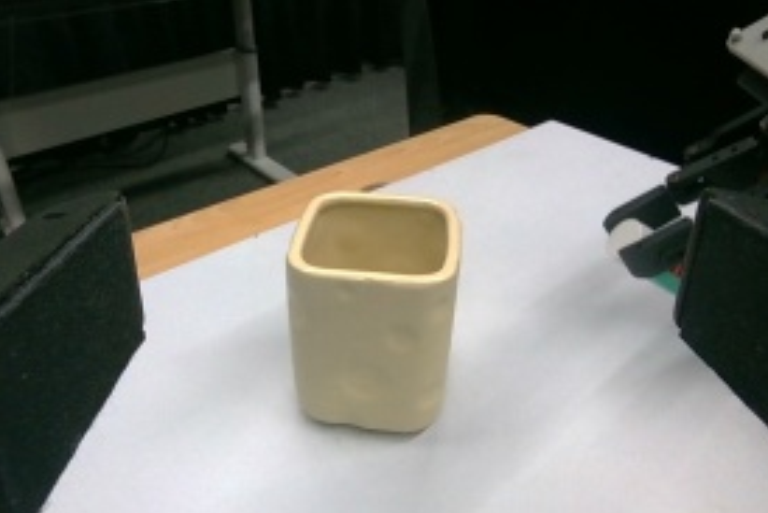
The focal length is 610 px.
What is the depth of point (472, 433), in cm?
33.7
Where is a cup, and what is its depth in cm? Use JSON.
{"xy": [374, 312], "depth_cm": 28.4}
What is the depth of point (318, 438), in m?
0.335
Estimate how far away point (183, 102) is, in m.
1.860
